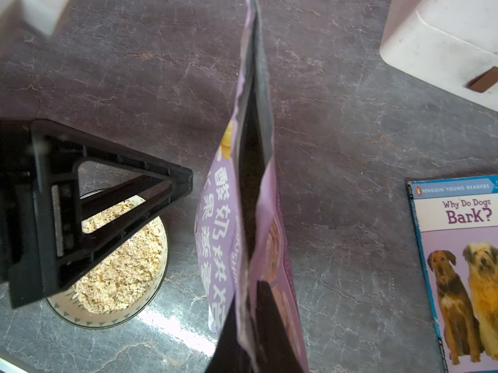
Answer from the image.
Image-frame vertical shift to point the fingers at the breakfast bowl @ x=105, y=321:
down
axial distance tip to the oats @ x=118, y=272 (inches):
4
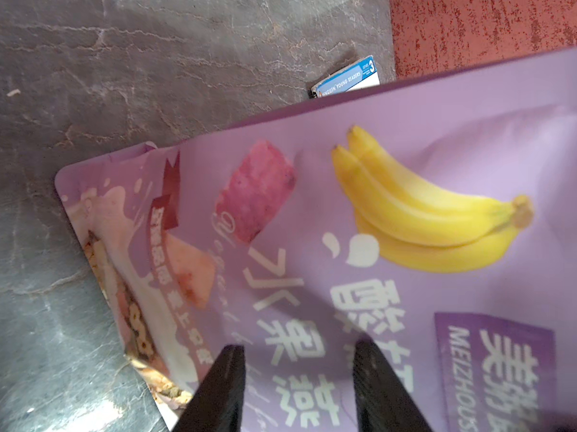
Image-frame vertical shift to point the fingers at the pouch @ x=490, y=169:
up
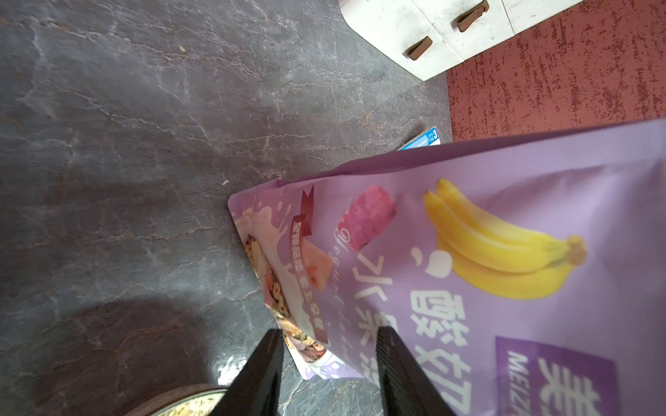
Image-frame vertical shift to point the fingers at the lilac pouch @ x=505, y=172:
up
